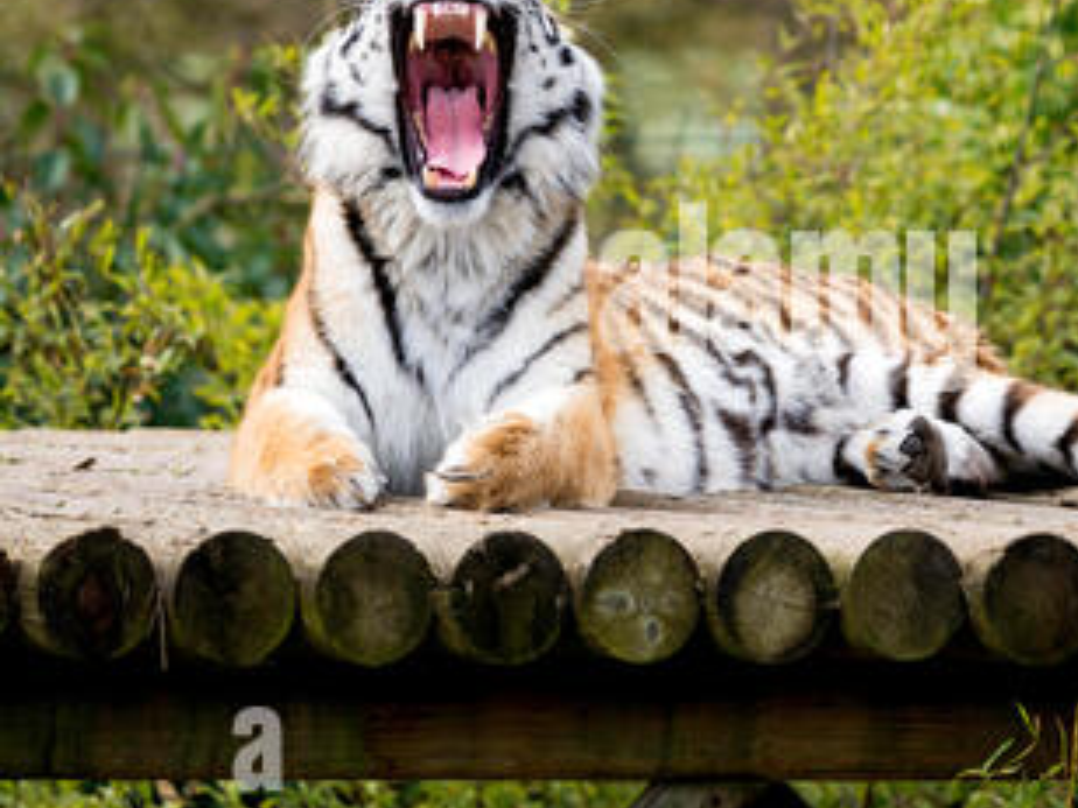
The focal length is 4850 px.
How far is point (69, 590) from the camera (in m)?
5.914
